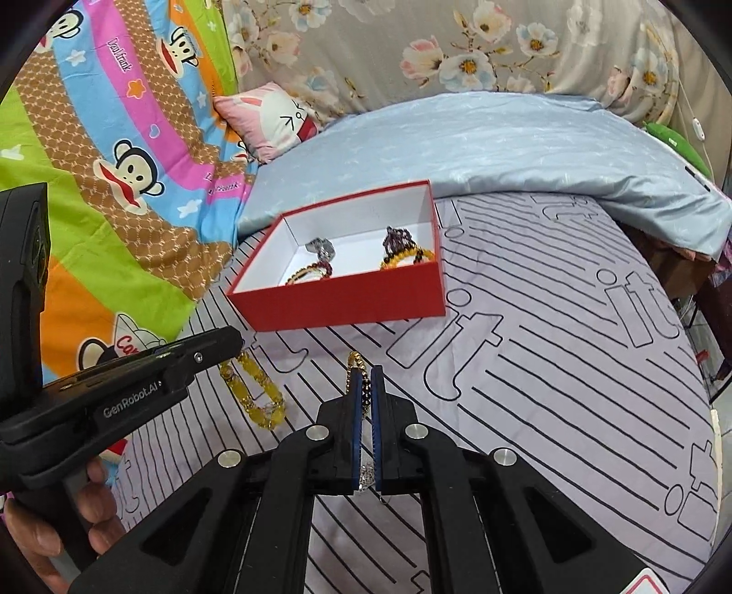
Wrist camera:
depth at the surface at (289, 198): 52.3 centimetres.
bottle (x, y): Bottle not visible.
